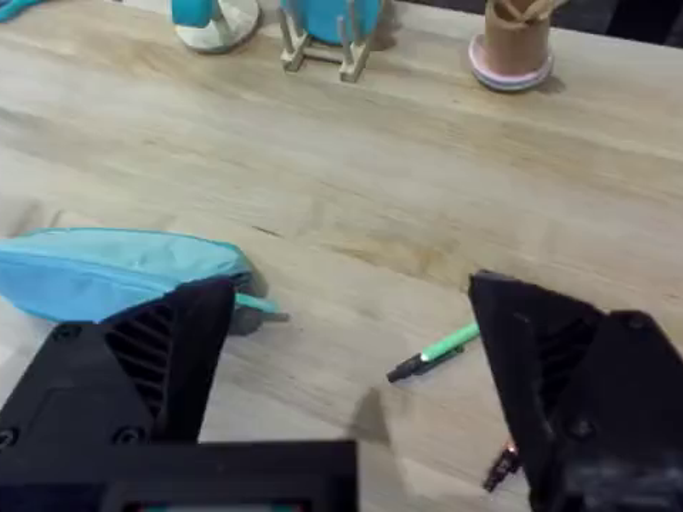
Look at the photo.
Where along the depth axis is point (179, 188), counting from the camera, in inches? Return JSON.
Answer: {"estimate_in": 20.4}
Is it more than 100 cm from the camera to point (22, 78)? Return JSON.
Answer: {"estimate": false}
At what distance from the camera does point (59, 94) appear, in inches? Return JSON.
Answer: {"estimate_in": 23.6}
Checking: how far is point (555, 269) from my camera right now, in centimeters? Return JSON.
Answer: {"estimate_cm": 42.8}
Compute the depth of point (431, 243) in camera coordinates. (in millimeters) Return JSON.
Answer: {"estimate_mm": 454}
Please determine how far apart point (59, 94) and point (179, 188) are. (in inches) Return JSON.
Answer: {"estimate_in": 8.6}
